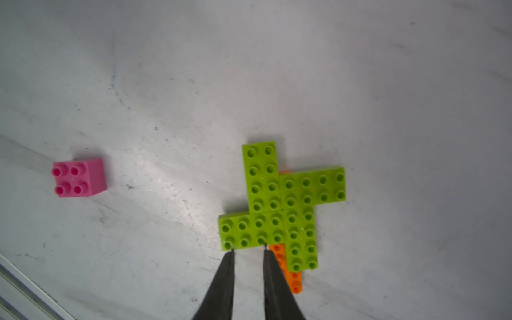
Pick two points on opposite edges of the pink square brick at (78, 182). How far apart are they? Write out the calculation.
Real span: about 3.1 cm
Opposite edges: (77, 161), (80, 196)
Span in pixels = sqrt((80 - 77)^2 + (196 - 161)^2) = 35 px
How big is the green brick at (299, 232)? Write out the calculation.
Real span: about 6.0 cm
Opposite edges: (298, 208), (303, 270)
Span in pixels = sqrt((303 - 298)^2 + (270 - 208)^2) = 62 px
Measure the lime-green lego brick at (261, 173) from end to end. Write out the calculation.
Real span: about 6.2 cm
Opposite edges: (258, 143), (266, 211)
Span in pixels = sqrt((266 - 258)^2 + (211 - 143)^2) = 68 px
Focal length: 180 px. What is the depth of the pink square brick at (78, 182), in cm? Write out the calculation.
Distance from the camera = focal length * real span / span in pixels = 180 * 3.1 / 35 = 15.9 cm
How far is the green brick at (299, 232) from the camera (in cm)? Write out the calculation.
Distance from the camera = focal length * real span / span in pixels = 180 * 6.0 / 62 = 17.4 cm
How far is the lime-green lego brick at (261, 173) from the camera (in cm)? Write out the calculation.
Distance from the camera = focal length * real span / span in pixels = 180 * 6.2 / 68 = 16.4 cm
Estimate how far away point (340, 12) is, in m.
0.174
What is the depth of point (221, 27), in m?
0.172
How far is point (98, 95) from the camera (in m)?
0.176
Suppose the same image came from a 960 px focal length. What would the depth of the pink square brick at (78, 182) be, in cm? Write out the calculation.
Distance from the camera = focal length * real span / span in pixels = 960 * 3.1 / 35 = 85.0 cm
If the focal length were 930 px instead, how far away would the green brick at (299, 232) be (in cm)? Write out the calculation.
Distance from the camera = focal length * real span / span in pixels = 930 * 6.0 / 62 = 90.0 cm
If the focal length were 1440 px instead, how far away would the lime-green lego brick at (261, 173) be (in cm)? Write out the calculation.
Distance from the camera = focal length * real span / span in pixels = 1440 * 6.2 / 68 = 131.3 cm
